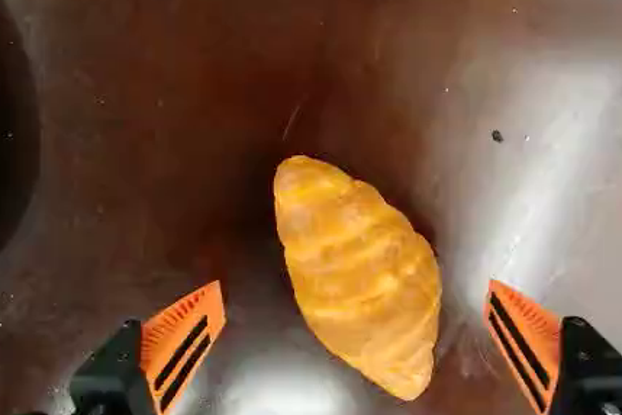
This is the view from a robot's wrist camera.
required jaw opening for the croissant @ 364,274: 64 millimetres
the croissant @ 364,274 measured length: 110 millimetres
the croissant @ 364,274 z-depth: 143 millimetres
